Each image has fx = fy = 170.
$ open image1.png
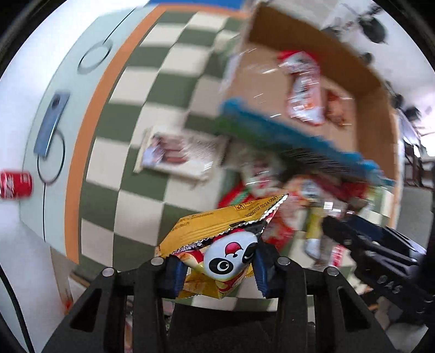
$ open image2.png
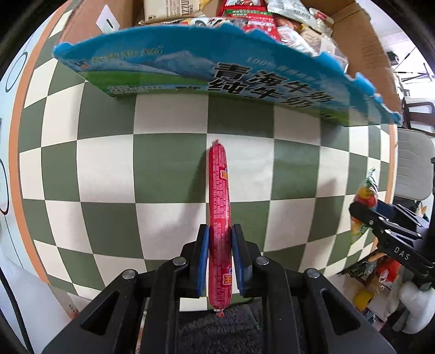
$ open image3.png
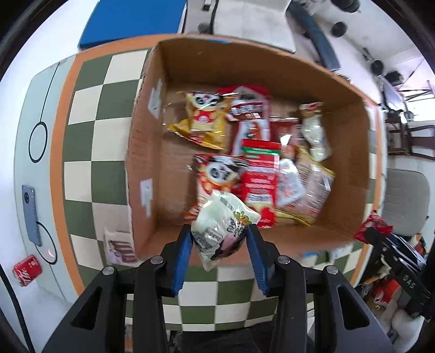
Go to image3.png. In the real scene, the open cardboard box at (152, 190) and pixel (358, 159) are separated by 32.1 centimetres, point to point.
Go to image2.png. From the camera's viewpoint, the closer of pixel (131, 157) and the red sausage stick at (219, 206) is the red sausage stick at (219, 206).
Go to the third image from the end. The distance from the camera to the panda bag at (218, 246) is 8.7 centimetres.
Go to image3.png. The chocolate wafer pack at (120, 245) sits 21.6 centimetres from the camera.
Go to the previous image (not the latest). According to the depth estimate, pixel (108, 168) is 15.0 centimetres from the camera.
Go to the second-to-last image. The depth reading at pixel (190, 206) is 17.5 centimetres.
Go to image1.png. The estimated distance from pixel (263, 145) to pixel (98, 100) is 30.1 centimetres.
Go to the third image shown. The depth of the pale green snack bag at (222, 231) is 11.5 centimetres.
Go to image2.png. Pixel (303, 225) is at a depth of 21.1 centimetres.
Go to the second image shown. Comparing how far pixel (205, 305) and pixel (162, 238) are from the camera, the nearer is pixel (162, 238).
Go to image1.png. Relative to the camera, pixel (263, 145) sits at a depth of 24.1 centimetres.
